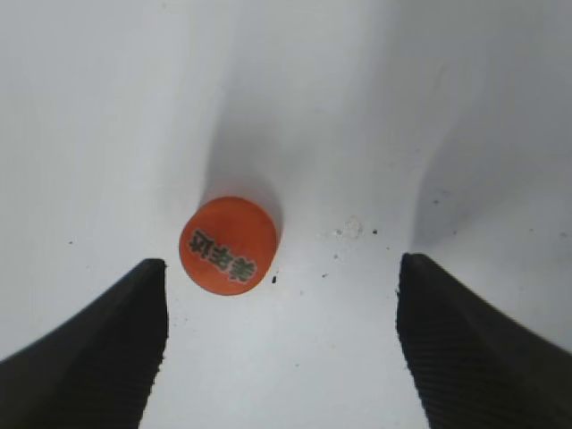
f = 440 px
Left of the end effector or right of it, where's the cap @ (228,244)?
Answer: For the cap @ (228,244), it's left.
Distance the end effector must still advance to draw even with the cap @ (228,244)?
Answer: Something like 5 mm.
